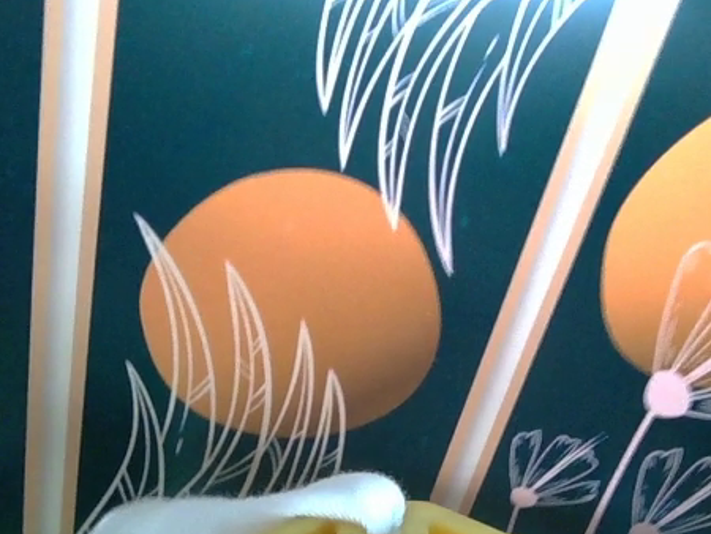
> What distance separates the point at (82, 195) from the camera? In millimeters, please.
427 millimeters
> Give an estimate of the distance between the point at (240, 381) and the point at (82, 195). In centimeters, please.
18.1 centimeters
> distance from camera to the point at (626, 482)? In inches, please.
22.7 inches
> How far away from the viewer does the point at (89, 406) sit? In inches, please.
19.3 inches
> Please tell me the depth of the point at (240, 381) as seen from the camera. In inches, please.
19.5 inches
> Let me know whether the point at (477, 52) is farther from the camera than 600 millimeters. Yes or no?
No
